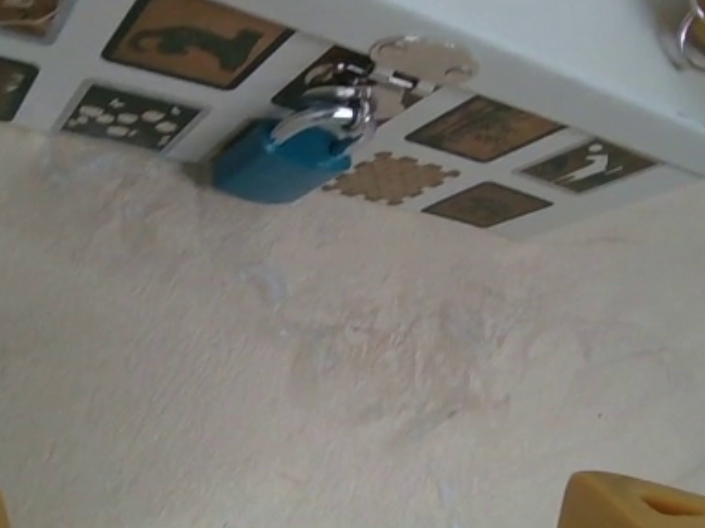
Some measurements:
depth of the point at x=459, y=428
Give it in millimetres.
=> 214
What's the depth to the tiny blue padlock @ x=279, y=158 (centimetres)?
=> 16
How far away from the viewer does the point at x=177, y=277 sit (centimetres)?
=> 17
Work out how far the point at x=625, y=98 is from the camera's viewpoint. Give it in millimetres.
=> 154
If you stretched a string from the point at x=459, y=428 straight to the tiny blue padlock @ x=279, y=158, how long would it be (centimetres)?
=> 10
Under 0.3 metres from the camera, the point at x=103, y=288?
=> yes
